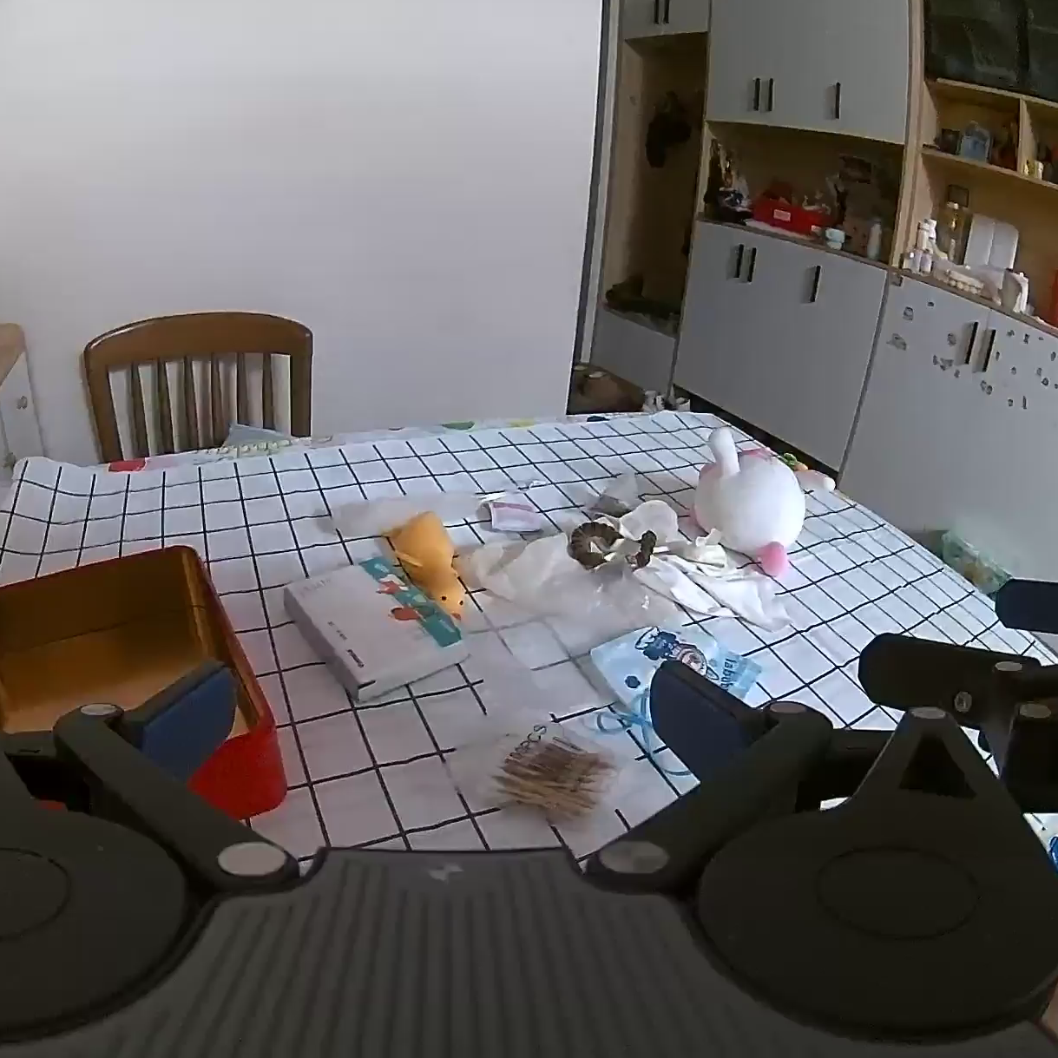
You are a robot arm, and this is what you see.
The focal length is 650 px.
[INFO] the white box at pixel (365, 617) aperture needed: 9 cm
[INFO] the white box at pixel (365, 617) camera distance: 43 cm
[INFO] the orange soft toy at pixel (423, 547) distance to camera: 50 cm
